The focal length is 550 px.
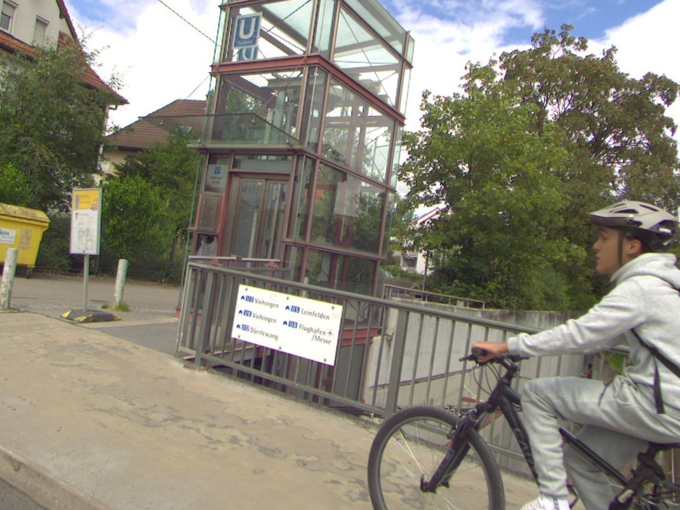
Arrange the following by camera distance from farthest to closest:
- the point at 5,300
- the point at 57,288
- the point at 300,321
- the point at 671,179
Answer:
the point at 671,179
the point at 57,288
the point at 5,300
the point at 300,321

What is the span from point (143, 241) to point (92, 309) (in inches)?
279

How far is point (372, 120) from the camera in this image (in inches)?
391

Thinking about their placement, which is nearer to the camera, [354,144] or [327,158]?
[327,158]

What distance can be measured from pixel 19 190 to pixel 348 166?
8106 mm

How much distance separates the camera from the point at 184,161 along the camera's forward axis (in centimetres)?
2756

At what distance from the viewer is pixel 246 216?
8536 millimetres

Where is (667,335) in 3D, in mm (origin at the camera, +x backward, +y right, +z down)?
(-1978, 1123, 265)

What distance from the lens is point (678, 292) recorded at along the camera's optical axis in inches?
78.4

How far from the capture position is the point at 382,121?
9.88 m

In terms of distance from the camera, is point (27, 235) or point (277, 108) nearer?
point (277, 108)

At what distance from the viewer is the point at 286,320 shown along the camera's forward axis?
16.4ft

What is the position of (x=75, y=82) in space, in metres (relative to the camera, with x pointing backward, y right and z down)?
(-13.75, -6.79, -4.25)

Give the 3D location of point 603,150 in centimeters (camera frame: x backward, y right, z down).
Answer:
(-3345, 1551, -598)

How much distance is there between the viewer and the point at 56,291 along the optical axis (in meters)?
10.2

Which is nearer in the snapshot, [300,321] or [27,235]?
[300,321]

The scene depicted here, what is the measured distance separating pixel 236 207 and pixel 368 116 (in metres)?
2.55

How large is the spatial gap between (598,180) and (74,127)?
82.8 ft

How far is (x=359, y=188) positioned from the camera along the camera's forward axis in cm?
861

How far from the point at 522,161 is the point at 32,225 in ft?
42.7

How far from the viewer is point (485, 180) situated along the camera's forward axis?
1661cm

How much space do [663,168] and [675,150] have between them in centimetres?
232

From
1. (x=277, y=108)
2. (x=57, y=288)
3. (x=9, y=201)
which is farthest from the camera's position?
(x=9, y=201)
